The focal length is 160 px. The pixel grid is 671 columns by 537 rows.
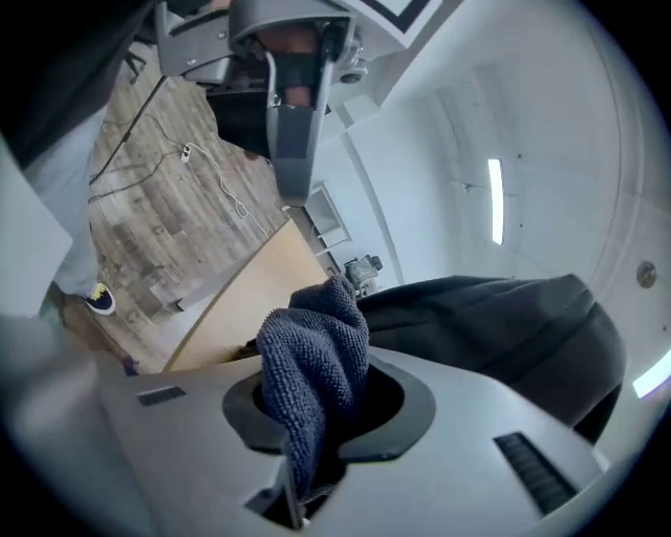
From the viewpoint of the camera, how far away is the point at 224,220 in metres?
1.149

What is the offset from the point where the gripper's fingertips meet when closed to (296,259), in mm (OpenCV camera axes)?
(-86, -70, 293)

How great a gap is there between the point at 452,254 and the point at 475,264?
62.2 centimetres

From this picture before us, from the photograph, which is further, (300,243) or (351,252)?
(351,252)

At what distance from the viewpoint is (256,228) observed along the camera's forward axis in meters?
1.543

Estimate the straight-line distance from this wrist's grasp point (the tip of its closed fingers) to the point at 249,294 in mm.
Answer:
158

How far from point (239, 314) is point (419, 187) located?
3.526 meters

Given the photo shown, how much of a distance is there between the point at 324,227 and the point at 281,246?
10.314 ft

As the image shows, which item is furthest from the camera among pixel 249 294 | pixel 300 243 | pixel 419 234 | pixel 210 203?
pixel 419 234

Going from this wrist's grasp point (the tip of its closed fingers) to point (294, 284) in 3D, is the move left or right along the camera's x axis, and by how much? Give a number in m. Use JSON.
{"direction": "left", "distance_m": 0.078}

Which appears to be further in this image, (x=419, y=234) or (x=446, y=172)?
(x=419, y=234)

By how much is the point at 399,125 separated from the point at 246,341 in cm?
349.5

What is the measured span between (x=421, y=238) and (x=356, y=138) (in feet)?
8.094

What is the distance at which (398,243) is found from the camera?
134.00 inches

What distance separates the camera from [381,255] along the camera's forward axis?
363.0 cm

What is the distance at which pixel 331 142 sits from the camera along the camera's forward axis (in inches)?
96.27

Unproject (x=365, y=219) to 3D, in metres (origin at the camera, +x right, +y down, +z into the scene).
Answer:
(0.689, -0.979, 3.215)

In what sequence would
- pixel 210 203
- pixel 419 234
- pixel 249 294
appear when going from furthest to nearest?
pixel 419 234, pixel 210 203, pixel 249 294

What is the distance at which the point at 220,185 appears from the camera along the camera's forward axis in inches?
47.46

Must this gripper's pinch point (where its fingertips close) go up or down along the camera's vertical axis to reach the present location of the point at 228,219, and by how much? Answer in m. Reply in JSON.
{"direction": "up", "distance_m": 0.453}

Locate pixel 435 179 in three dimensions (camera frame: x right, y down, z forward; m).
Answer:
(2.041, -1.713, 2.590)

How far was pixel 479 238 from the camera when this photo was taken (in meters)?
2.618

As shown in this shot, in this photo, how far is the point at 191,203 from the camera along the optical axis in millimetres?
857

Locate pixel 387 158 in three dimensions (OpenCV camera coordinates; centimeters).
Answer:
(100.6, -197.0, 249.9)

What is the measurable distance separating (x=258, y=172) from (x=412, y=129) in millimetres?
2742

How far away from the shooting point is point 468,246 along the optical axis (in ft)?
9.935
